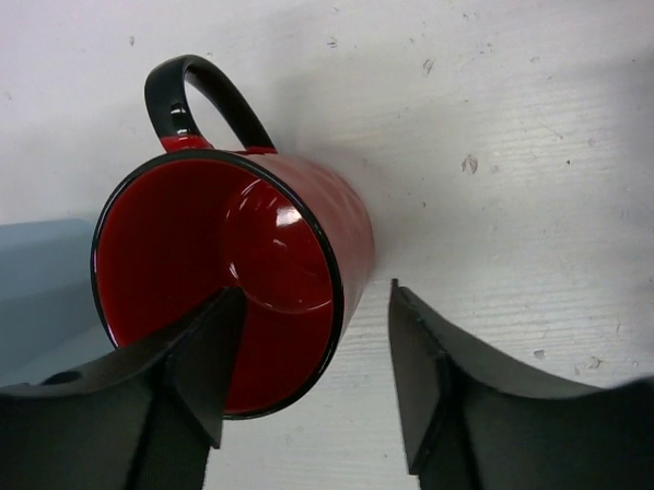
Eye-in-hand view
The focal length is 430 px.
depth from camera for the point at [500, 176]
Measure in centimeters. Use a full sentence. -> The image puts the point at [500, 176] at a depth of 18.3 cm.
Give me the direct distance from the point at [318, 2] to the red cup at [294, 231]. Measure in centimeters. Use a full sentence. -> The distance from the point at [318, 2] to the red cup at [294, 231] is 10.4 cm.
I'd like to know the distance between the point at [596, 323] and the point at [127, 86]. Measure in centimeters. Use a full sentence. -> The direct distance between the point at [596, 323] and the point at [127, 86] works out to 25.4 cm.
Which is farther from the spot the photo was taken from, the point at [270, 67] or the point at [107, 148]? Use a full sentence. -> Depth comparison of the point at [270, 67] and the point at [107, 148]: the farther is the point at [107, 148].
Report the depth value at the red cup at [294, 231]. Measure in centimeters. Use a full sentence. -> The scene depth at the red cup at [294, 231] is 21.0 cm.
Length of the straight line joining the point at [107, 148] and the point at [197, 314], in centimeters? Use a full sentence. -> The actual distance between the point at [107, 148] and the point at [197, 314] is close to 16.4 cm.
I'd like to know the distance between the point at [270, 67] and the point at [500, 176]. Measure in centimeters. Use a full sentence. -> Taking depth into account, the point at [270, 67] and the point at [500, 176] are 11.6 cm apart.
